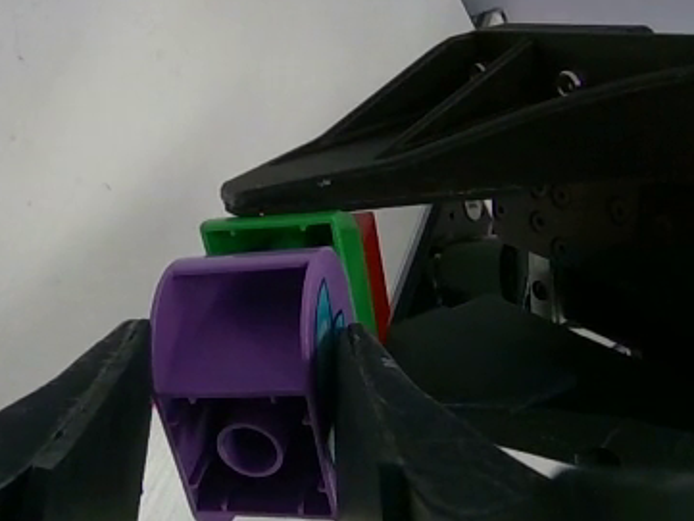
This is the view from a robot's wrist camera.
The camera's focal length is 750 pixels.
Report the point-to-point distance between the spot at column 56, row 68 and the spot at column 608, row 335. [meters] Number only.
0.25
Let me know the depth of the spot at column 521, row 431. [meters] Number only.
0.17
Is the spot at column 243, row 56 or is the spot at column 304, row 166 the farther one from the camera?
spot at column 243, row 56
Is it the spot at column 341, row 22 or the spot at column 12, row 173 that's closer to the camera?
spot at column 12, row 173
